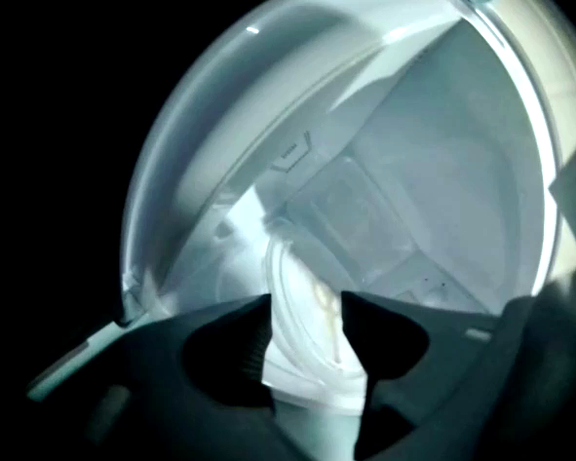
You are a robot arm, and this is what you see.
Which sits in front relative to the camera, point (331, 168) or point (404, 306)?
Point (404, 306).
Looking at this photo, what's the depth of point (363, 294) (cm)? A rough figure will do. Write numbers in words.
Seven centimetres.
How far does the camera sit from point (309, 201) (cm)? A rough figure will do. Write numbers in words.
Twenty-eight centimetres.
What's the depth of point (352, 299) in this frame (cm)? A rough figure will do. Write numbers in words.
Seven centimetres.
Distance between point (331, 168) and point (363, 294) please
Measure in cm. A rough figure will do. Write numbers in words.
Twenty-five centimetres.
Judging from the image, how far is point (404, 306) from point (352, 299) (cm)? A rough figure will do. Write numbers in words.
Three centimetres.
